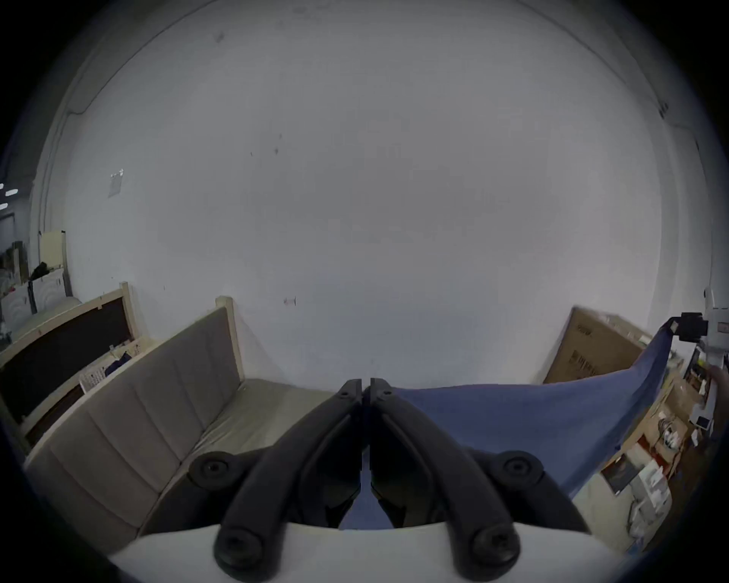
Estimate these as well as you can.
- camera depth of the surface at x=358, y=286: 723 mm
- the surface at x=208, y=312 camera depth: 648 mm
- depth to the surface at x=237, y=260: 716 mm
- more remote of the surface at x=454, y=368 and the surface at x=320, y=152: the surface at x=454, y=368
